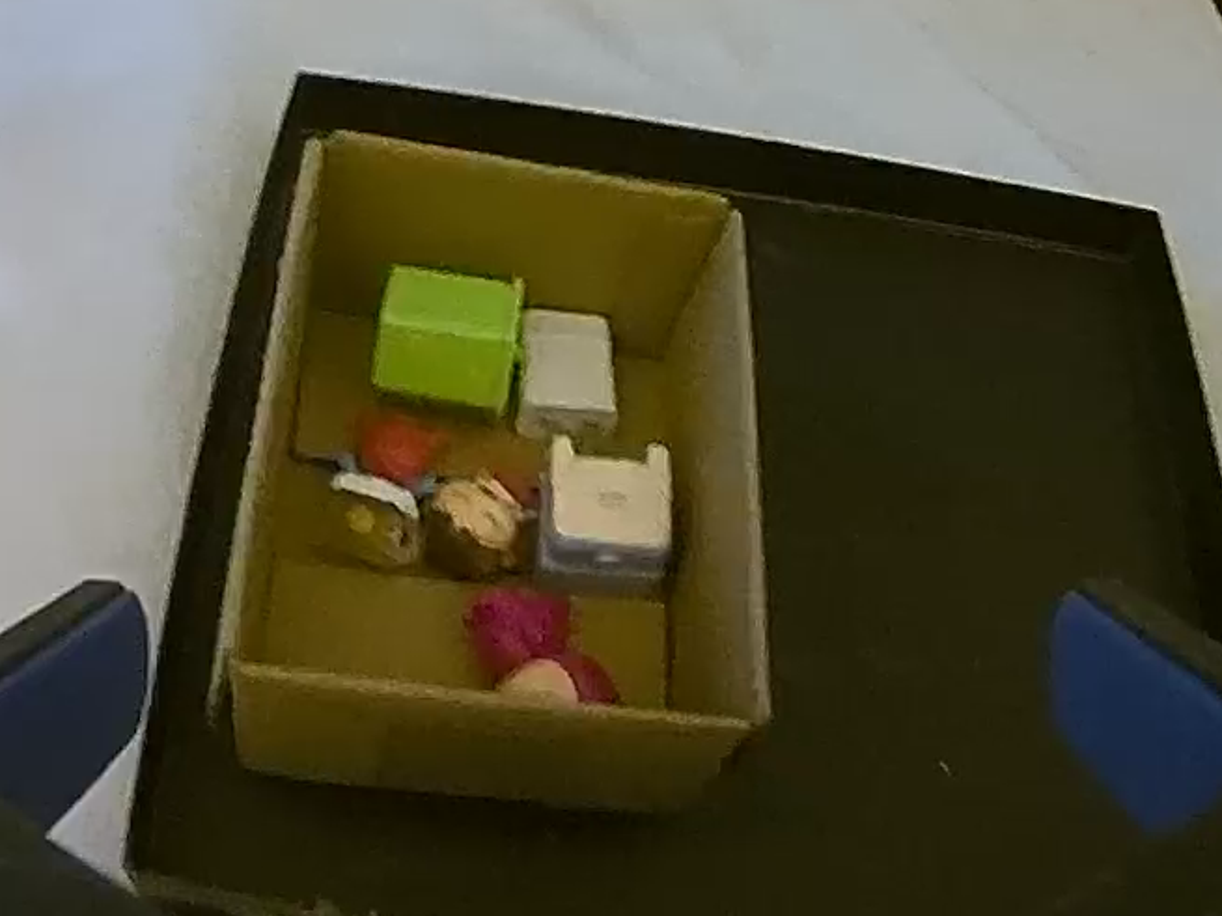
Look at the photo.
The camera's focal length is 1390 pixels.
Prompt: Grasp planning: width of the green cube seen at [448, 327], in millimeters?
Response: Somewhere near 50 mm.

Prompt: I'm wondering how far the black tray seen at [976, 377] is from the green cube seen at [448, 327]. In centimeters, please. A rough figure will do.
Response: roughly 24 cm

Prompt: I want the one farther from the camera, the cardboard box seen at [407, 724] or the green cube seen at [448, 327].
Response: The farther one is the green cube.

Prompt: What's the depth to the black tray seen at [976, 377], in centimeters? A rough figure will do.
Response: About 59 cm from the camera.

